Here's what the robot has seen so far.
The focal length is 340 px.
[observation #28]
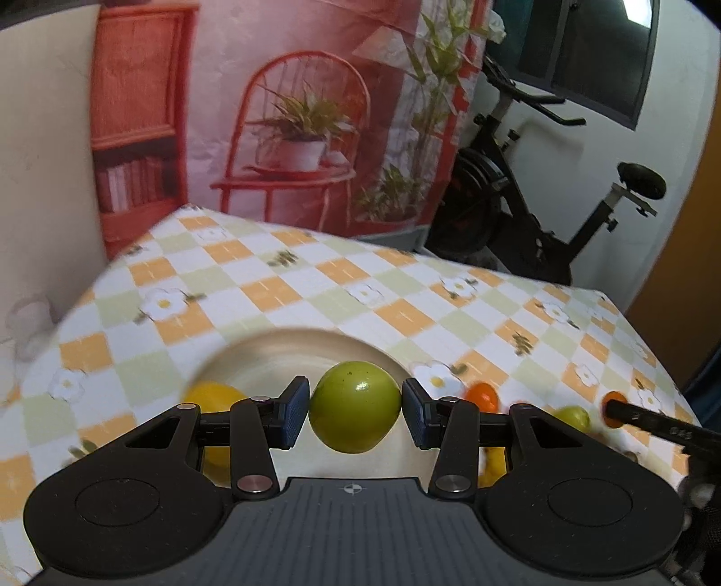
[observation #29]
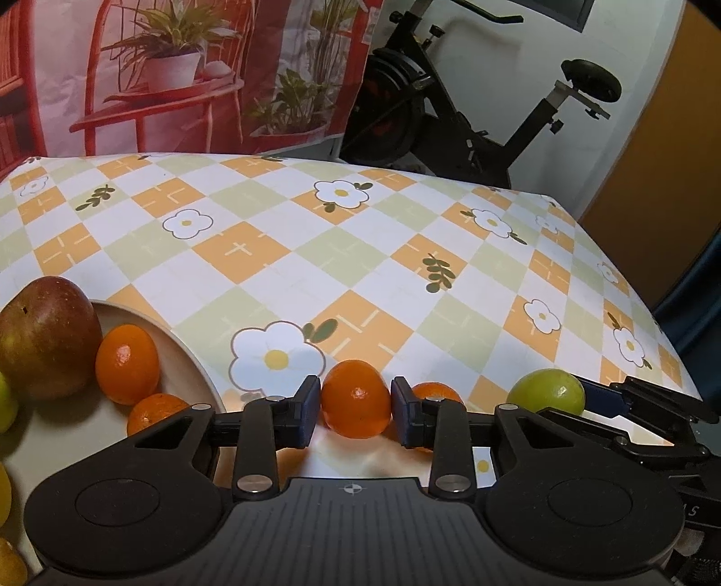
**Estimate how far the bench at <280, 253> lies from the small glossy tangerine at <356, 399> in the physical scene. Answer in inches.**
Best guess: 5.8 inches.

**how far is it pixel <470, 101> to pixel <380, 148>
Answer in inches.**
It comes to 17.7 inches.

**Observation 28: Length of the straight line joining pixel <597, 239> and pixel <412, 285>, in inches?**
Just about 51.3 inches.

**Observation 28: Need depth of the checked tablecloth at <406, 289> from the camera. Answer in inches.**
I'd estimate 17.7 inches.

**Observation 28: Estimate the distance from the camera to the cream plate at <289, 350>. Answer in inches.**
The depth is 11.8 inches.

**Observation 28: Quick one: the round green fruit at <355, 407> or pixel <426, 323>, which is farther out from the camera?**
It would be pixel <426, 323>.

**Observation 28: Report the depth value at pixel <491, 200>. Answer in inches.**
Roughly 50.4 inches.

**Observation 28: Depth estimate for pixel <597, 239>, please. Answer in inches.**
Its depth is about 48.0 inches.

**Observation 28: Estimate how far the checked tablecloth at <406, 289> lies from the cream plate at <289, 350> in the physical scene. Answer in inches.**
About 8.1 inches.

